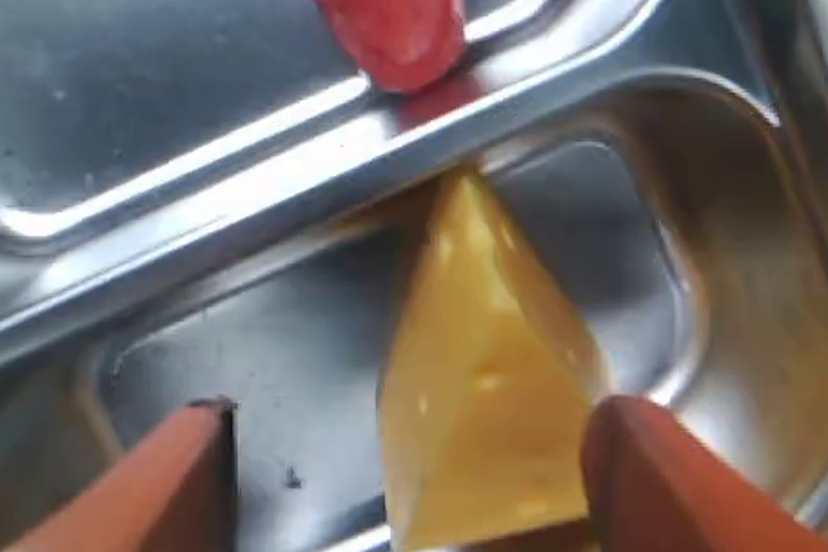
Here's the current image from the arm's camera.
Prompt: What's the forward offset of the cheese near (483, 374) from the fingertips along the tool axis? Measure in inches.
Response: 0.7 inches.

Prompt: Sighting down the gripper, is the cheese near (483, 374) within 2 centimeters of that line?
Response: Yes.

